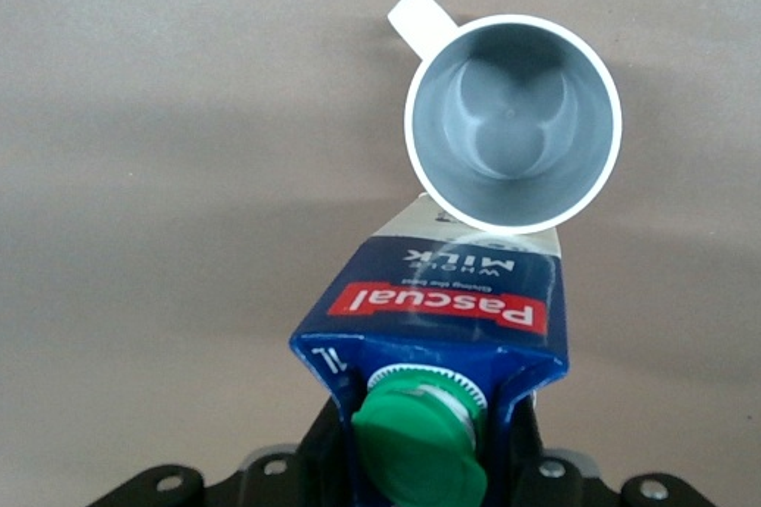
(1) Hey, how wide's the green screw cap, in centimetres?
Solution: Approximately 3.0 centimeters.
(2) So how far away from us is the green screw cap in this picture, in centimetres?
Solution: Approximately 12.6 centimeters.
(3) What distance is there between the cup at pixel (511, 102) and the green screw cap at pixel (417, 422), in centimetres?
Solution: Approximately 20.9 centimeters.
